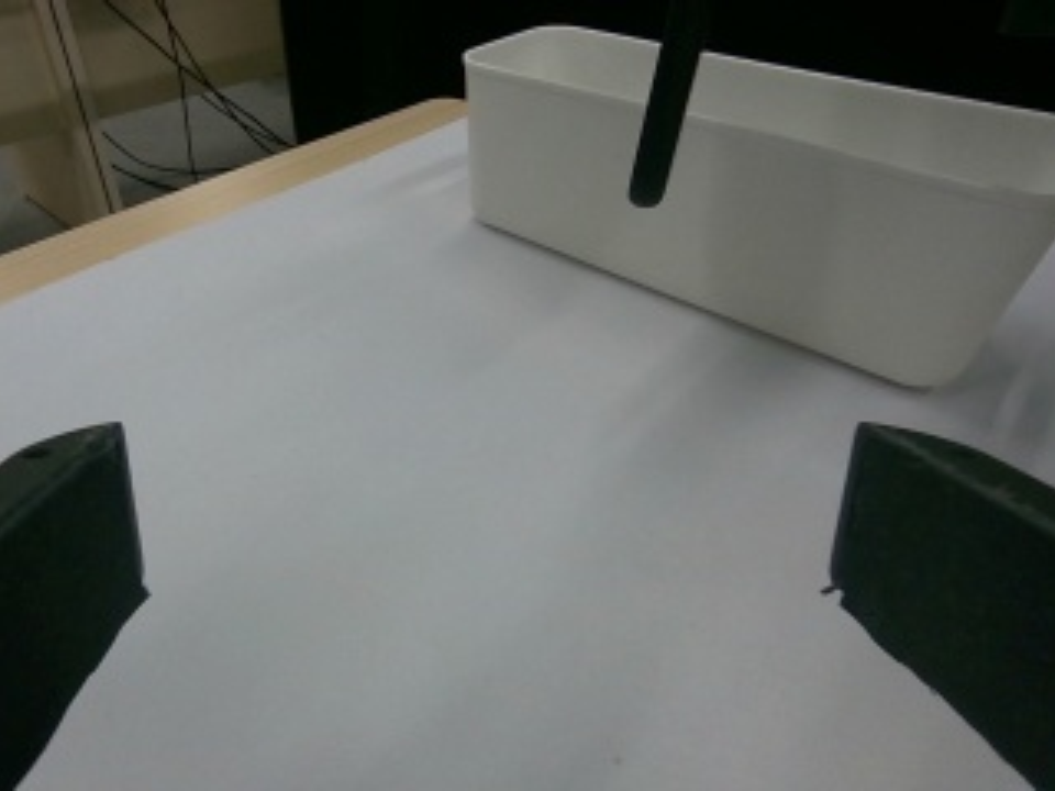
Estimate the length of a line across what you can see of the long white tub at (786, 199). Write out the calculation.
Real size ≈ 26.0 cm
Edge pixels: (466, 86), (1035, 266)
Size in the image = √((1035 - 466)² + (266 - 86)²) = 597 px
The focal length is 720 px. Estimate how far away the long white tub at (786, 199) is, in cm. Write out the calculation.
Depth = focal length × real size / size in the image = 720 × 26.0 / 597 = 31.4 cm
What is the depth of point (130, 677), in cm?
21.0
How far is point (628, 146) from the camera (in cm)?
33.5
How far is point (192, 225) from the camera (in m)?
0.47
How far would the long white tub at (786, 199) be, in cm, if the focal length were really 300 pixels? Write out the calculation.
Depth = focal length × real size / size in the image = 300 × 26.0 / 597 = 13.1 cm
